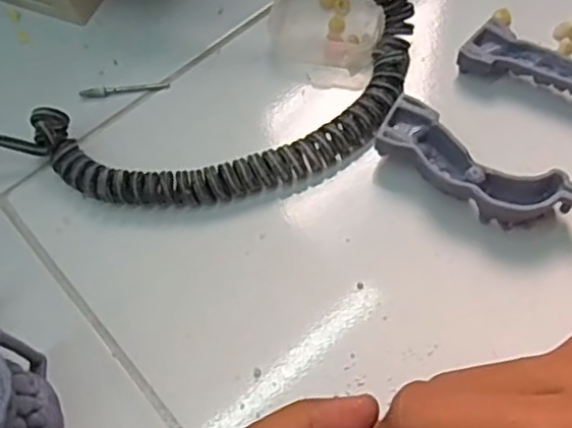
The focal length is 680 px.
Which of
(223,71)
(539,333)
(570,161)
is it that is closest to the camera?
(539,333)

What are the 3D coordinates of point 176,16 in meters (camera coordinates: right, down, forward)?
(-0.058, -0.106, 0.362)

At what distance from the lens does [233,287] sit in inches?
11.60

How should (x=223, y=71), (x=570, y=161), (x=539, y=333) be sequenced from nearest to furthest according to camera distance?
(x=539, y=333)
(x=570, y=161)
(x=223, y=71)

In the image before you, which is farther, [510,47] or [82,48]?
[82,48]

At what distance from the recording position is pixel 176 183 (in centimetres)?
30.2

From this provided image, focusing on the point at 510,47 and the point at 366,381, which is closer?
the point at 366,381

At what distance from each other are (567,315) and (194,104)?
7.79 inches

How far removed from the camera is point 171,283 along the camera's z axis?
0.296 m

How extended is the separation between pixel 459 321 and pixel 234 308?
0.094 metres

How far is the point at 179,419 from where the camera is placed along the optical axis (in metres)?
0.273

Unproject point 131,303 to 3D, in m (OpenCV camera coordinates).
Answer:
(-0.066, 0.038, 0.294)

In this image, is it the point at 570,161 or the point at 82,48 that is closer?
the point at 570,161

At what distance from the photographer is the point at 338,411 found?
200mm

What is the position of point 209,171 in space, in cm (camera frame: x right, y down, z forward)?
(-3.4, -1.9, 30.3)

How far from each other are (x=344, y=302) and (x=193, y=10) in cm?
18.1

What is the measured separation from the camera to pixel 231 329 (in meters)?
0.286

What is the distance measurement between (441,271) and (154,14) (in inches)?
8.07

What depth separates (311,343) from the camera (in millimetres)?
281

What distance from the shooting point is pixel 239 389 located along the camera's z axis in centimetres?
27.5

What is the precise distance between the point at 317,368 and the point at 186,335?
0.184 ft

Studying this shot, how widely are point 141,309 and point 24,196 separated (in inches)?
3.27

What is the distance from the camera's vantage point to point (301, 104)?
331 millimetres
